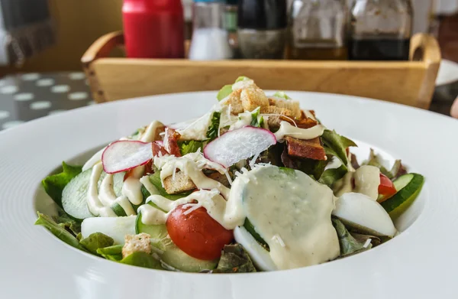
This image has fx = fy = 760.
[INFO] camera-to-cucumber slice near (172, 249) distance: 36.4 centimetres
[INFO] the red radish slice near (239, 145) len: 3.7 centimetres
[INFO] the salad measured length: 19.2 centimetres
